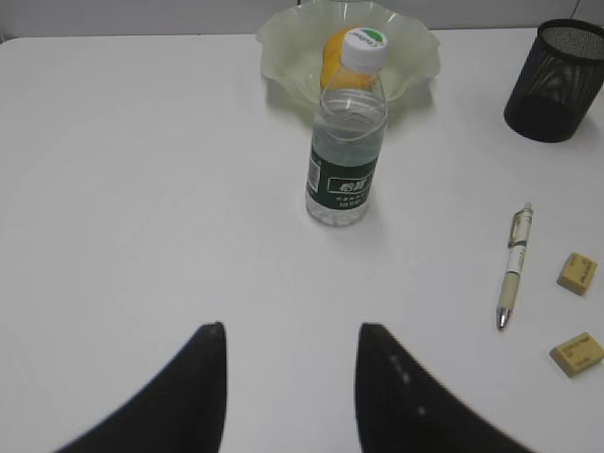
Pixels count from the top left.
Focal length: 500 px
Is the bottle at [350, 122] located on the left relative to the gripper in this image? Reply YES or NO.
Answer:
NO
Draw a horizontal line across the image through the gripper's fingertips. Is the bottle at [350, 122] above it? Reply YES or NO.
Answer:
YES
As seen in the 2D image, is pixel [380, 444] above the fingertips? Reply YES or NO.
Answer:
NO
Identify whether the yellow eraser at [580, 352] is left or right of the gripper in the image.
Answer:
Right
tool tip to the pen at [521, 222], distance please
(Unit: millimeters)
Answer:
393 mm
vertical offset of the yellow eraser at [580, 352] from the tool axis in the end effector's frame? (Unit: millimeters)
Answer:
140 mm down
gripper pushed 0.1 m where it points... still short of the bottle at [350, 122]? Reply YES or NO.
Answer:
YES
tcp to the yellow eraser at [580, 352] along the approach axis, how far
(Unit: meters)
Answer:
0.208 m
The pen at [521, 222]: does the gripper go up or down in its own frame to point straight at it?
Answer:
Down
